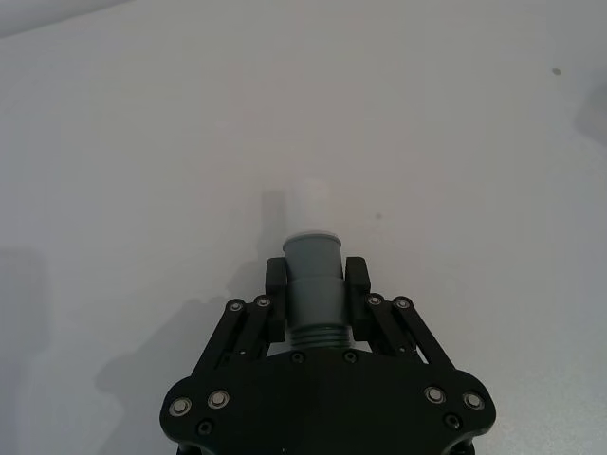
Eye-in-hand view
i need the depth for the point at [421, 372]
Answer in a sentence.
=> It's 4.2 inches away.
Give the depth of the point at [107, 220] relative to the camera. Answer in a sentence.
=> The camera is 7.3 inches from the point at [107, 220].
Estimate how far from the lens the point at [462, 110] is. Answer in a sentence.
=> It's roughly 8.8 inches from the lens.
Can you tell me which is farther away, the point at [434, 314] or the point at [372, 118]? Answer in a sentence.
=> The point at [372, 118] is the farther one.
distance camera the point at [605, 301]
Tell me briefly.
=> Around 6.9 inches.
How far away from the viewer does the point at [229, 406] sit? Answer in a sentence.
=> That's 3.8 inches.
